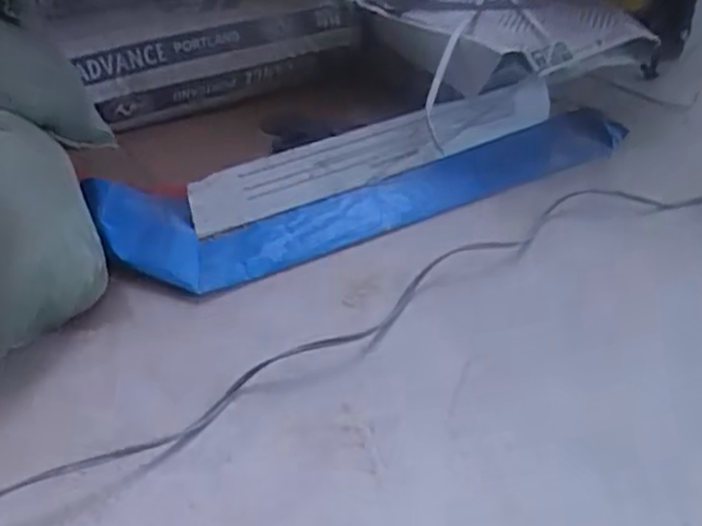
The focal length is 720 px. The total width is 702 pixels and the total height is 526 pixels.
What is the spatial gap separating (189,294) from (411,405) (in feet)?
0.88

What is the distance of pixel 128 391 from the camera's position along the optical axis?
26.58 inches

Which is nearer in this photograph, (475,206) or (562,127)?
(475,206)

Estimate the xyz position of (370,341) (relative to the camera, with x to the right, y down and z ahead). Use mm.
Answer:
(20, 79, 730)

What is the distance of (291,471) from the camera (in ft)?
2.02

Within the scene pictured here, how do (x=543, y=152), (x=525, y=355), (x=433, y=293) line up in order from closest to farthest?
(x=525, y=355)
(x=433, y=293)
(x=543, y=152)

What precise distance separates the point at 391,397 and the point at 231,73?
0.54 metres

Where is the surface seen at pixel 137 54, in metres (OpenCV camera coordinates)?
(-0.275, -0.269, 0.929)

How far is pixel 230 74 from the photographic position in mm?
989

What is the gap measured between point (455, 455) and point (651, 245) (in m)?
0.39

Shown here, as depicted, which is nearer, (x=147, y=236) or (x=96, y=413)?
(x=96, y=413)

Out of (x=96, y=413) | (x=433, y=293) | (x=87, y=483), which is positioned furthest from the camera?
(x=433, y=293)

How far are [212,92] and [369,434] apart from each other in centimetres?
56.1

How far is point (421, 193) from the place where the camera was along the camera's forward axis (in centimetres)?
91.0

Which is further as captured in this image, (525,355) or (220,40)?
(220,40)

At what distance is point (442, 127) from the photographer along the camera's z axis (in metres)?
0.96

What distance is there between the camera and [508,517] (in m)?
0.58

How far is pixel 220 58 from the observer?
0.96 metres

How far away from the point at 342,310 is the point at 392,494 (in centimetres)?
22.6

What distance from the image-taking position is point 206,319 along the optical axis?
75.3 centimetres

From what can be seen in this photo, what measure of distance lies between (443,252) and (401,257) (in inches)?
1.92

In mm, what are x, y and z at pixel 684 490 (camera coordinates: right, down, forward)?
(276, 189, 598)

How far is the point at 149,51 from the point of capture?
93.5cm
